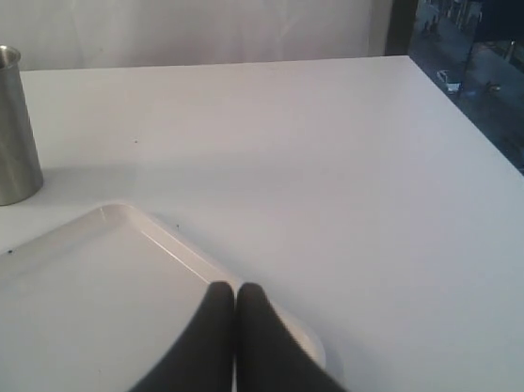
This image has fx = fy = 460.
**Question:** Horizontal alignment with the white tray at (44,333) requires moving which way, left or right?
**Answer:** Left

